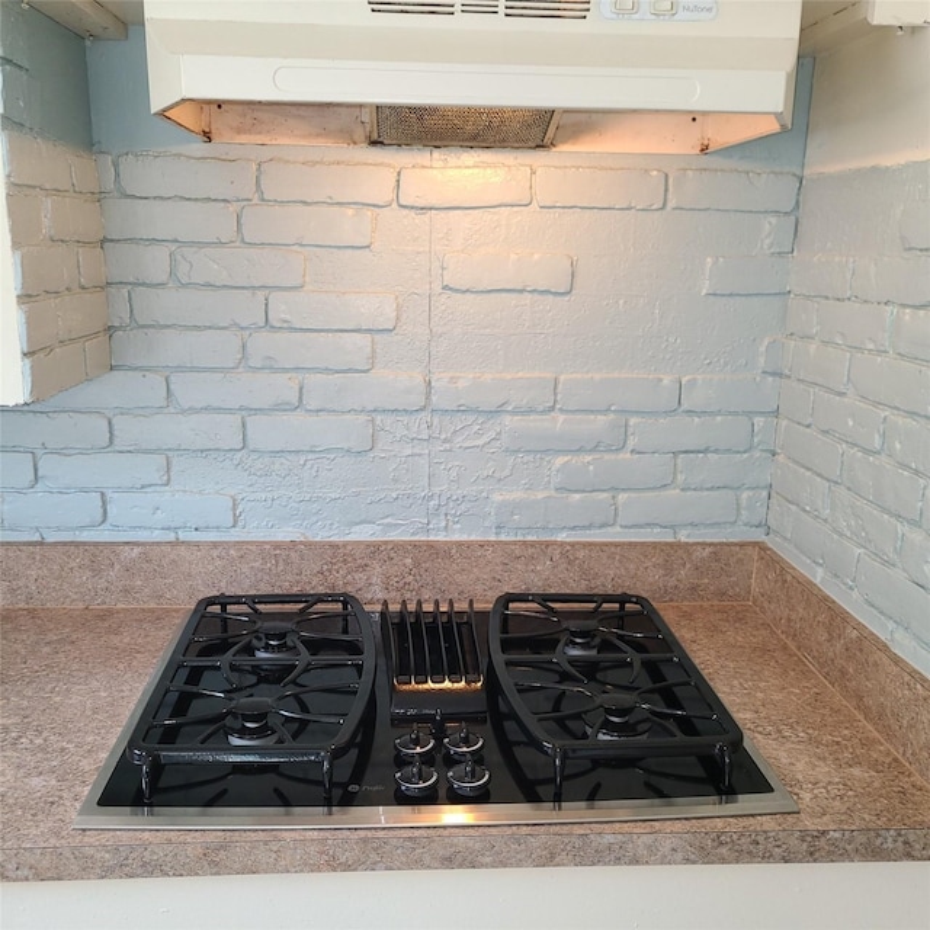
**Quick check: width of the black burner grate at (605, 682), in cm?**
It's about 25.0 cm across.

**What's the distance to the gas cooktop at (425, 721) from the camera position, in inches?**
The depth is 63.9 in.

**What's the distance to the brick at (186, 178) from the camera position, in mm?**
It's about 1810 mm away.

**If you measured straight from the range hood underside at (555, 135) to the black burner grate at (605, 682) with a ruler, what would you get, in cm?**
~69.2 cm

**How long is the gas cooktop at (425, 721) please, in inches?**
Around 26.9 in, longest side.

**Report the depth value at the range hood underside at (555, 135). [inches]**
Looks like 70.5 in.

